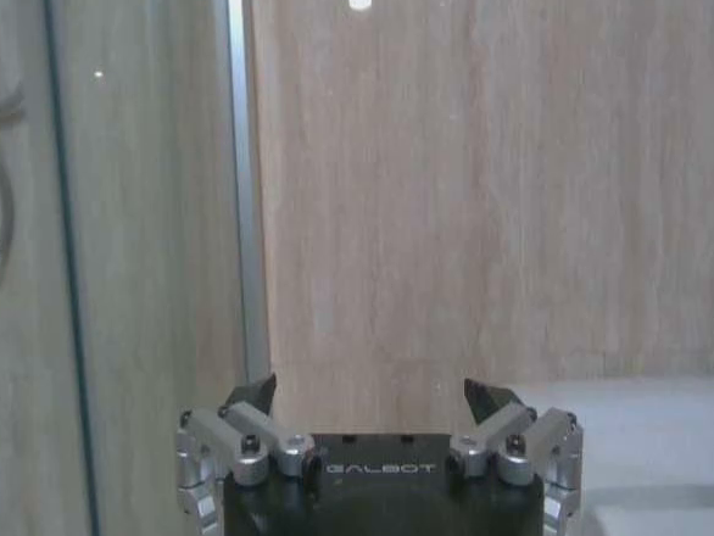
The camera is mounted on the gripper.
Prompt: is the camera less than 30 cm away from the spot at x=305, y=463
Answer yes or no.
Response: Yes

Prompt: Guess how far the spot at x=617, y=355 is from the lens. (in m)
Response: About 0.666 m

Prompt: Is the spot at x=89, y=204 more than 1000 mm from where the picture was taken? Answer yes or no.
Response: No

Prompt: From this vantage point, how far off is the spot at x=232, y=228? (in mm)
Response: About 632 mm

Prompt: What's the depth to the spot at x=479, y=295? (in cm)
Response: About 65.8 cm

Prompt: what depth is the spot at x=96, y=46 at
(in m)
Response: About 0.640 m

